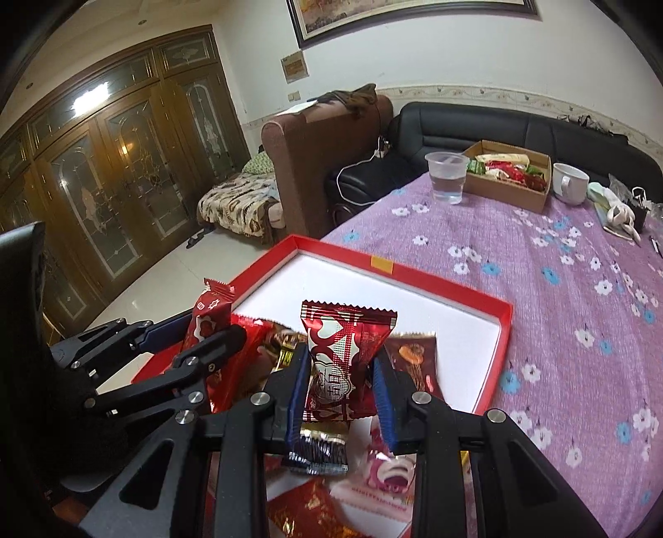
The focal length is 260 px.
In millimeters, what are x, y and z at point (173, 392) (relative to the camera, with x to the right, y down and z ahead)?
(-72, 47, 88)

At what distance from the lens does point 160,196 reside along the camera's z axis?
2181 millimetres

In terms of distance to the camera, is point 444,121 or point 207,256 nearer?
point 444,121

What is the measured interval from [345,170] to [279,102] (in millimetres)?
1662

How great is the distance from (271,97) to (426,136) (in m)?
1.840

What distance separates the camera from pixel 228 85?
217.9 centimetres

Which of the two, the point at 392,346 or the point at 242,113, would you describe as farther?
the point at 242,113

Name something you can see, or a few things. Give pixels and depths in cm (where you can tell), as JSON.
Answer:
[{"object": "white mug", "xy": [570, 182]}, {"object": "dark red packet", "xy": [344, 356], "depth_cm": 10.6}, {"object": "brown packet", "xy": [414, 360], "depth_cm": 17.9}]

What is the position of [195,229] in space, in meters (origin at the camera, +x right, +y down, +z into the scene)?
(-1.681, -0.668, 2.639)

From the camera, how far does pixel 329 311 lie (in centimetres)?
11.8

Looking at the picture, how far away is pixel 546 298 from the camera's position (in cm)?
20.0

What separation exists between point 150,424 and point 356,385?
3.55 inches

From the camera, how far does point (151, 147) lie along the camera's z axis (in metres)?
1.867

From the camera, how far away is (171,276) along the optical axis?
1988mm

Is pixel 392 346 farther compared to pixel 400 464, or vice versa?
pixel 392 346

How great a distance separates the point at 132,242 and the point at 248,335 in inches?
114.50

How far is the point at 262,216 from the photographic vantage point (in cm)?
149.3

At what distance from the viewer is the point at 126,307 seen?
5.972ft
